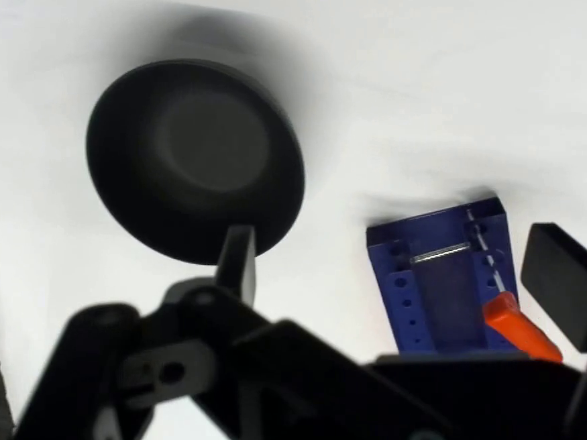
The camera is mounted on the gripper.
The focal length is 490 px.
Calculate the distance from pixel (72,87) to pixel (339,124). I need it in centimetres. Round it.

The distance is about 25 cm.

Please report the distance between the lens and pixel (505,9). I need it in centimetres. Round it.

Around 39 cm.

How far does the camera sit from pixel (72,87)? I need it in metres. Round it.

Depth: 0.47 m.

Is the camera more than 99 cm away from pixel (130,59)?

No

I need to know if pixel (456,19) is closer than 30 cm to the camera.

No

